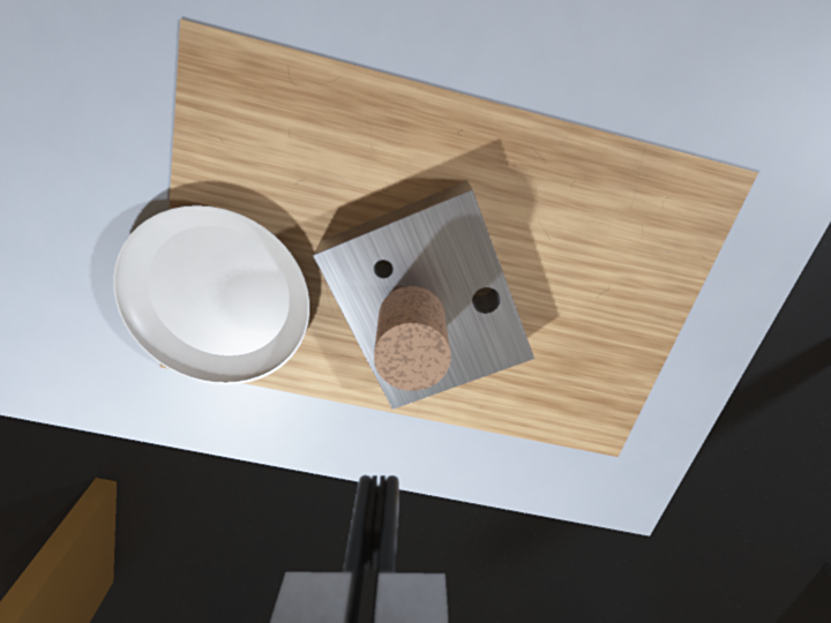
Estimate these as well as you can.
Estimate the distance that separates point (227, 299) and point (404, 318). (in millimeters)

Roughly 173 mm.

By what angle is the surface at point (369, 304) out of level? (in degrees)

Roughly 0 degrees.

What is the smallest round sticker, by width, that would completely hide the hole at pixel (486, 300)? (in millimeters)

Roughly 22 mm.

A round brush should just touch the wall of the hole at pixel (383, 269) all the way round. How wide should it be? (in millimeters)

Roughly 15 mm.

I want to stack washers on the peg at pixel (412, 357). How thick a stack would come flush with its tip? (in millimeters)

Roughly 65 mm.

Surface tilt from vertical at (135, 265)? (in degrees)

Roughly 55 degrees.

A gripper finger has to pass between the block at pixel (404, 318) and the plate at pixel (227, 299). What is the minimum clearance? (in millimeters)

Roughly 19 mm.

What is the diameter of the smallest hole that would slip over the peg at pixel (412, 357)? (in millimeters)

Roughly 51 mm.

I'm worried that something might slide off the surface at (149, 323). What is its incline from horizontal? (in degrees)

Roughly 33 degrees.

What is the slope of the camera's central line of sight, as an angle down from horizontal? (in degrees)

Roughly 66 degrees.

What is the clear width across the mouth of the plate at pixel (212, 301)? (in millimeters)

Roughly 149 mm.

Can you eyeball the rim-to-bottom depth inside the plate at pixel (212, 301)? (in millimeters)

Roughly 16 mm.

